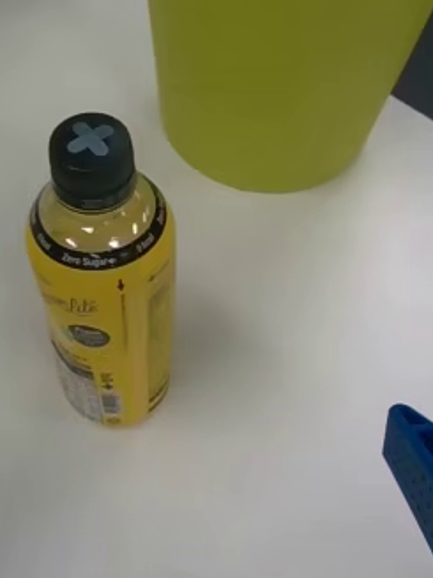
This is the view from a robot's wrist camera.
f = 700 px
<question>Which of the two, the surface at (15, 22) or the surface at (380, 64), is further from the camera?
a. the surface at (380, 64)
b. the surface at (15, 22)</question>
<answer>b</answer>
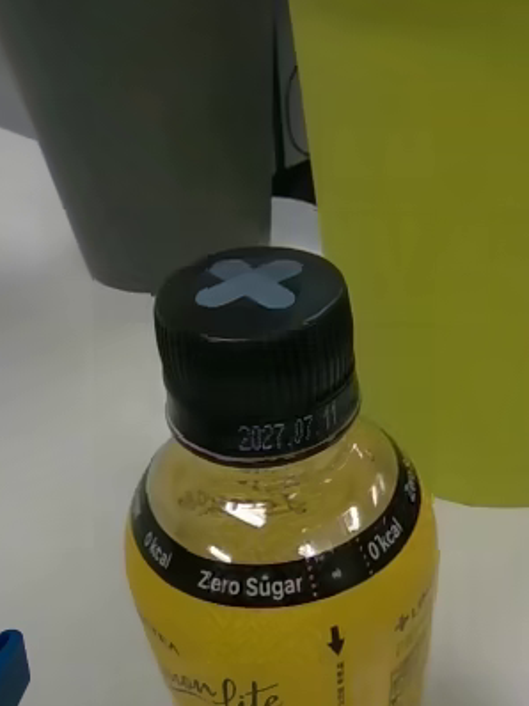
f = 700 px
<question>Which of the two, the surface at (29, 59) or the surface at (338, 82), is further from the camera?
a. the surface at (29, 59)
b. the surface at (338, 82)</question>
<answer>a</answer>
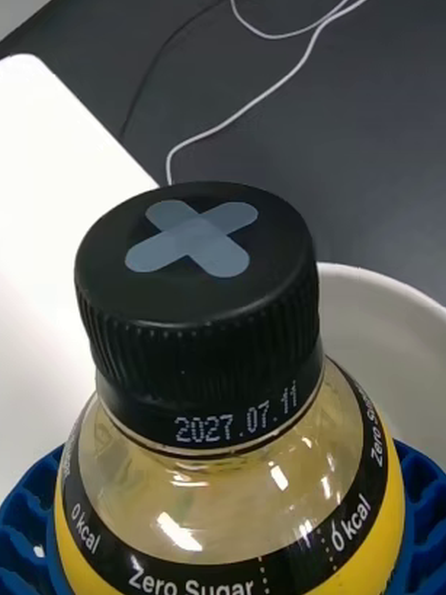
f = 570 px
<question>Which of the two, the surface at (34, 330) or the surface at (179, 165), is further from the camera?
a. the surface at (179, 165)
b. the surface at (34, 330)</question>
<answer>a</answer>
